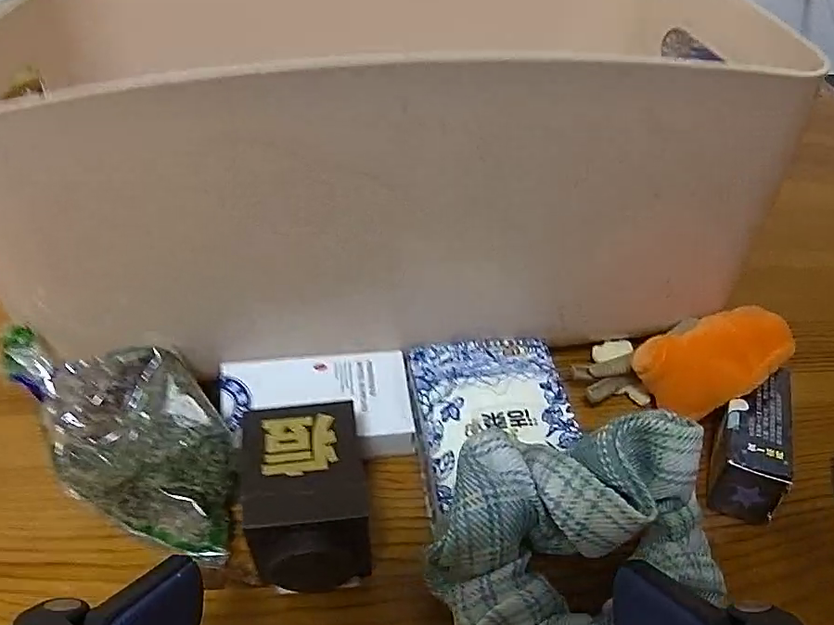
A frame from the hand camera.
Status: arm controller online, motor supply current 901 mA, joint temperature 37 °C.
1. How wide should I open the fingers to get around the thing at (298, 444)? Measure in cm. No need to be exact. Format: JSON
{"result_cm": 2}
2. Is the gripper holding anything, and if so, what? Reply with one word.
Nothing
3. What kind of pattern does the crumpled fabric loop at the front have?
It has a plaid pattern of crossing lines.
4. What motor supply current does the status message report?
The reported motor supply current is 901 mA.
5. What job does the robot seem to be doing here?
Sorting small items by a bin
